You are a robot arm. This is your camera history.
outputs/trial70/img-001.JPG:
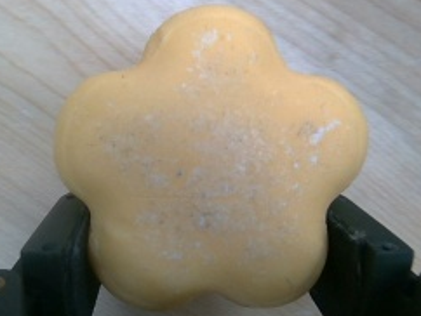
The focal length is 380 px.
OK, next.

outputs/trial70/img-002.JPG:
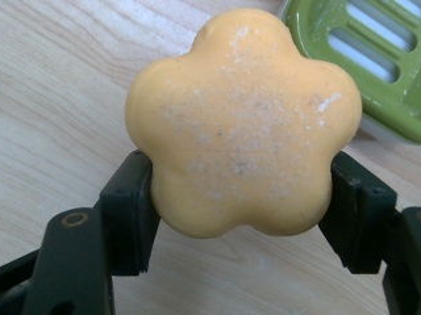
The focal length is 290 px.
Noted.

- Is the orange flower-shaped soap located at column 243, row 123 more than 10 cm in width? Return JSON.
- {"estimate": false}
